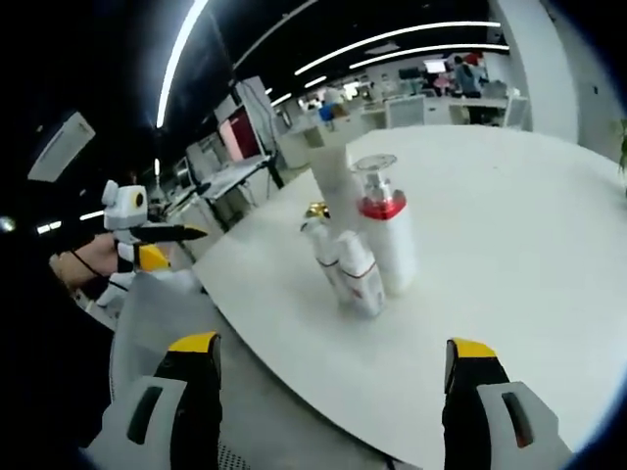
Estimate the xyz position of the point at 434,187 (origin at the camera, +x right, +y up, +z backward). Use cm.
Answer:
(24.2, 12.5, -40.6)

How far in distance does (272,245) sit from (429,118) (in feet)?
7.207

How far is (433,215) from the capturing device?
13.27 inches

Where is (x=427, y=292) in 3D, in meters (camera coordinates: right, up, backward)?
(0.127, -0.062, -0.233)

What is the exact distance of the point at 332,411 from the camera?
161 mm

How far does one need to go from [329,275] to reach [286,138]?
12.511ft

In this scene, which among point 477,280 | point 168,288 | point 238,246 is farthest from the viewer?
point 238,246

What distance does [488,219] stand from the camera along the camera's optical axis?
0.274m

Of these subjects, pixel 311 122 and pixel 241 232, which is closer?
pixel 241 232

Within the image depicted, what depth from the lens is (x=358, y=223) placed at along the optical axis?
0.698 feet

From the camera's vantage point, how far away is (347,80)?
426.1 centimetres

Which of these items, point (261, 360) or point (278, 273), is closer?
point (261, 360)

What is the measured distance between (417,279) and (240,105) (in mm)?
798

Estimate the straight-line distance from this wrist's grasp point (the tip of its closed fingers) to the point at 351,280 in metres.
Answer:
0.074

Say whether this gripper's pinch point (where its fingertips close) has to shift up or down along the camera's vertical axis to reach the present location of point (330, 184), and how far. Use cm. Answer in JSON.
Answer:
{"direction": "up", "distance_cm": 11.5}

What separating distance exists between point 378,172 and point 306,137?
379.3 centimetres

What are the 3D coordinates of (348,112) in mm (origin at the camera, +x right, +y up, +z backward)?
(322, 1907, -2562)

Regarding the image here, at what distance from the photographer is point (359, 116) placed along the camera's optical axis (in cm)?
223.4

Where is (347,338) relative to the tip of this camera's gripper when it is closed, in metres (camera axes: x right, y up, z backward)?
(0.014, -0.058, -0.100)

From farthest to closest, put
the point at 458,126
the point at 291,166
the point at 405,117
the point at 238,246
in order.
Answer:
the point at 291,166 > the point at 405,117 > the point at 458,126 > the point at 238,246

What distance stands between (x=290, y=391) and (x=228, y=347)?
0.140 meters

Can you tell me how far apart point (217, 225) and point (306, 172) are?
1326 mm

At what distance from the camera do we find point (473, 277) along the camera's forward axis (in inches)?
8.53

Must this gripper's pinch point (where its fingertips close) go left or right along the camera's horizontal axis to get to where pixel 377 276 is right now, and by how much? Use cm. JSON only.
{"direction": "right", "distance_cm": 4.1}

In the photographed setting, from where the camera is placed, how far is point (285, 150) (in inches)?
139.35

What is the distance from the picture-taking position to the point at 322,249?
0.681ft

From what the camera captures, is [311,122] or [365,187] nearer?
[365,187]
